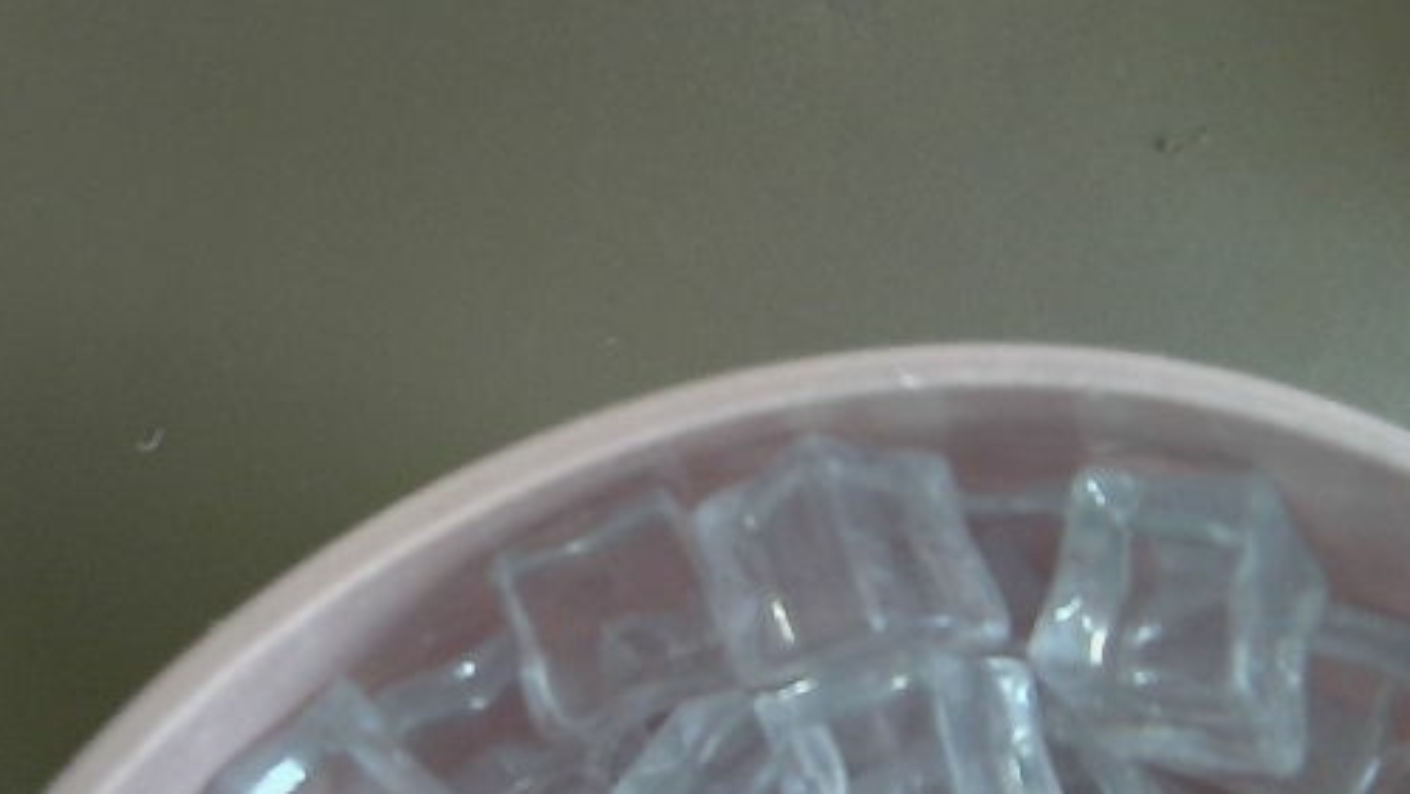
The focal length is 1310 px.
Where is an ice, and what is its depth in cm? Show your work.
Pixel: (829, 512)
Endpoints: (710, 574), (966, 532)
Size in pixels = √((966 − 710)² + (574 − 532)²) = 259 px
True size ≈ 2.8 cm
Depth = focal length × true size ÷ size in pixels = 1310 × 2.8 ÷ 259 = 14.2 cm
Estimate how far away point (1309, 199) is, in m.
0.221
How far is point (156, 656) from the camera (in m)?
0.196
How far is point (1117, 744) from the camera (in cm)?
14.6
